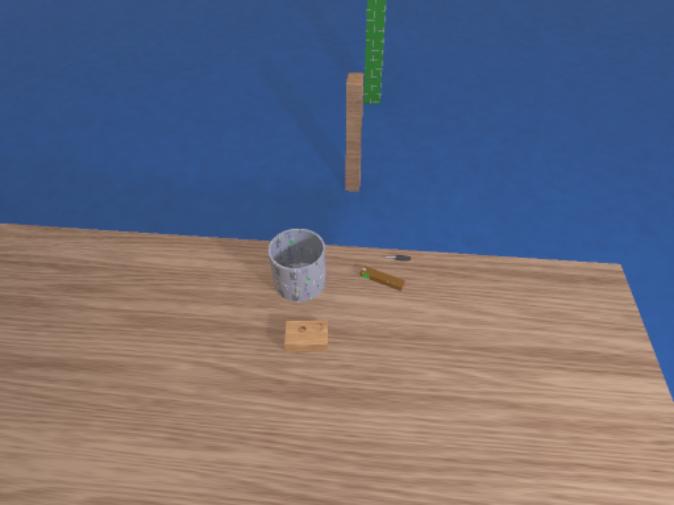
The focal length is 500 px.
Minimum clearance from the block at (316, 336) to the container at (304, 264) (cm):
5
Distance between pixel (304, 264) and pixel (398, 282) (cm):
17
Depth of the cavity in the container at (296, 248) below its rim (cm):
8
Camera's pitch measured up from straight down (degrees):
43
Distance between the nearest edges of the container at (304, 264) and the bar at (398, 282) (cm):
6
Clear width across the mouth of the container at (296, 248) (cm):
9
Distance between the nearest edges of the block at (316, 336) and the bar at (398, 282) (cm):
13
